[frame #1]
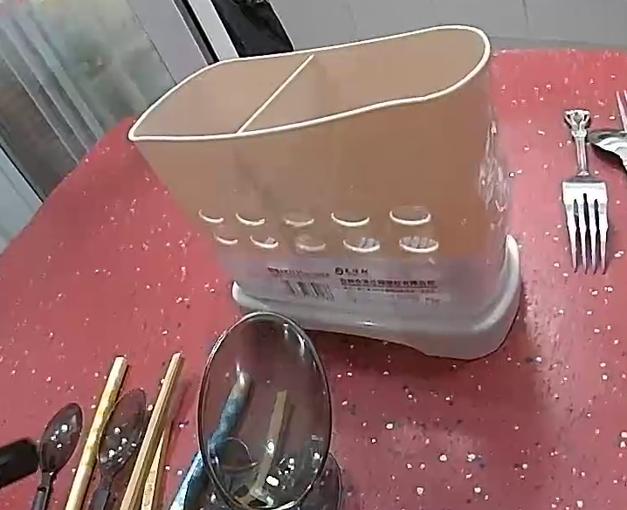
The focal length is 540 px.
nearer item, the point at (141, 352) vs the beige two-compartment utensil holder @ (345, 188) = beige two-compartment utensil holder @ (345, 188)
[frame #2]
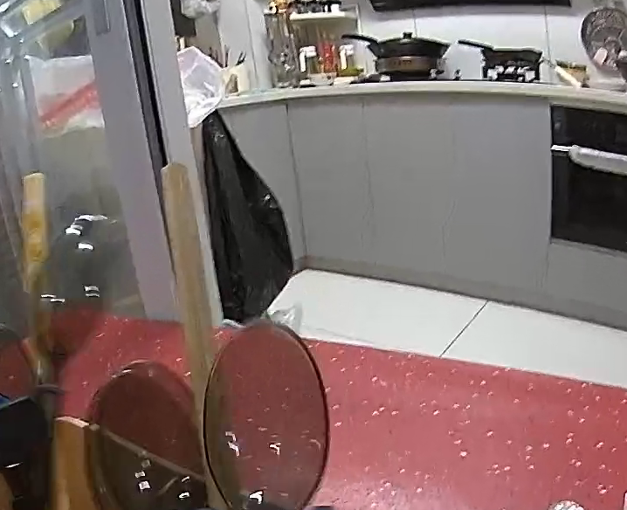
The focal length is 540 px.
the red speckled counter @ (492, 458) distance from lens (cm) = 32.8
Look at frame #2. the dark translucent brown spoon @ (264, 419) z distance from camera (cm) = 12.7
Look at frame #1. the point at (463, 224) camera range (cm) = 20.7
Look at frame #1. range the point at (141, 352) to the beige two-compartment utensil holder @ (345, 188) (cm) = 19.6
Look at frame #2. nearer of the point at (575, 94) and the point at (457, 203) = point at (575, 94)
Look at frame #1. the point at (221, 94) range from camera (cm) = 27.5
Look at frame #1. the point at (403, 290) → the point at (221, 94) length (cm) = 13.8
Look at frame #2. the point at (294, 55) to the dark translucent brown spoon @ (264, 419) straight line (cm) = 249.0
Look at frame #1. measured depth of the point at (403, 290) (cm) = 24.0
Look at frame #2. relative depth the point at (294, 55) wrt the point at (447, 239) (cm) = 42.1
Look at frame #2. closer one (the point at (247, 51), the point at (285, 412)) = point at (285, 412)
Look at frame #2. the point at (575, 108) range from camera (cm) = 156.6
